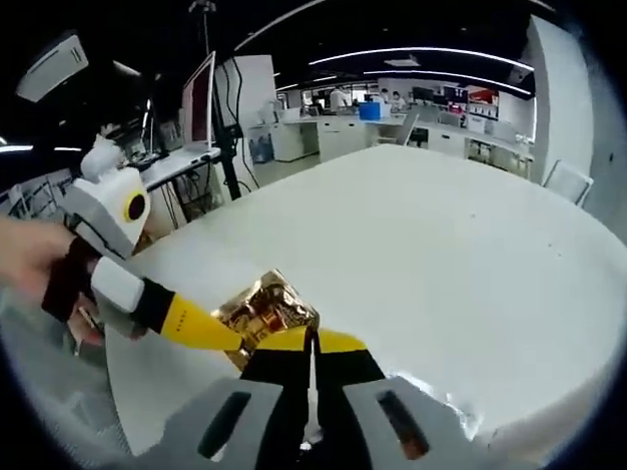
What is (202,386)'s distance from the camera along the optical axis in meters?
0.139

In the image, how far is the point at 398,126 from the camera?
2242 millimetres

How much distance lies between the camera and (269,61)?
346.3cm

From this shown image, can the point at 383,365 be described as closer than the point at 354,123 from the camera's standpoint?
Yes

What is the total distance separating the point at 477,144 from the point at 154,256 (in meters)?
4.954

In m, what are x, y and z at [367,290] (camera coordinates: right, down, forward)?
(0.060, 0.062, 0.227)

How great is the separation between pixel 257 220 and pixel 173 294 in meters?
0.306

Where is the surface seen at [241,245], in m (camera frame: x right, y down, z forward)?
(-0.117, 0.016, 0.331)

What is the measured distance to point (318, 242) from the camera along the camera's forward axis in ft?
1.036

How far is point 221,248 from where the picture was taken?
329 millimetres

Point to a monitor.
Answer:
[198,95]

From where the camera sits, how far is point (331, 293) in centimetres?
23.1

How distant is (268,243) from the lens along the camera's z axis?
12.91 inches

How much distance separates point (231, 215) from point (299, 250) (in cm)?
20.6

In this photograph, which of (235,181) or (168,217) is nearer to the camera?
(235,181)

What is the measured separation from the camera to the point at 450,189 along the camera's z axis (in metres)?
0.432

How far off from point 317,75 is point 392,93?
2006mm

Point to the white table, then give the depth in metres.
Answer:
(446,256), 0.252 metres

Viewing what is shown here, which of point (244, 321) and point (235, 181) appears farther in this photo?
point (235, 181)

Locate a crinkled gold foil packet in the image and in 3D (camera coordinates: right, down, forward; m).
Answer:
(267, 304), at (-0.031, 0.047, 0.137)
